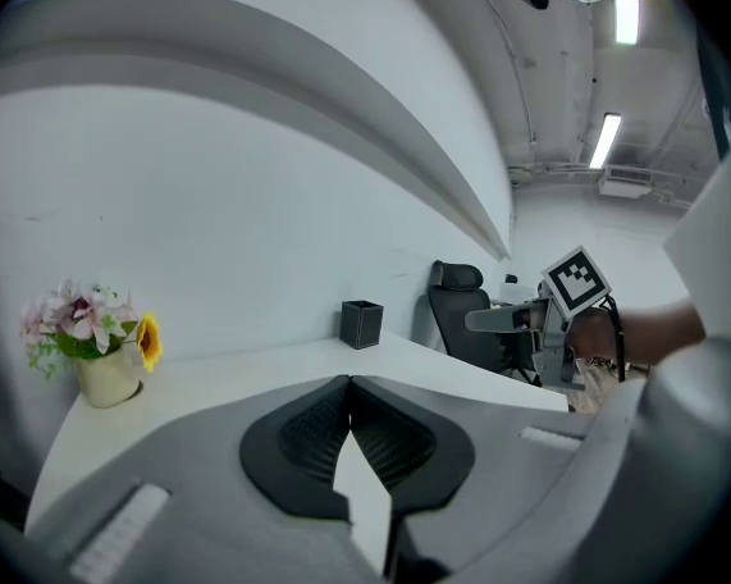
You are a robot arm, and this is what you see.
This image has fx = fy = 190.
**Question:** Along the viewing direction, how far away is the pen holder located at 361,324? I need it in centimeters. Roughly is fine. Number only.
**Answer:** 51

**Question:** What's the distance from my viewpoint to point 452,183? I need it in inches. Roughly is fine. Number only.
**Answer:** 37

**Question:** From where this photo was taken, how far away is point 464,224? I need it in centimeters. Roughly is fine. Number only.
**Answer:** 135

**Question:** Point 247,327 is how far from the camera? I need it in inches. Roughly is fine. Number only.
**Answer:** 16

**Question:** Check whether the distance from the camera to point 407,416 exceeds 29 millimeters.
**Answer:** yes

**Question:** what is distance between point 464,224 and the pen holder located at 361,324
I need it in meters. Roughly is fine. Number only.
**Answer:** 1.29

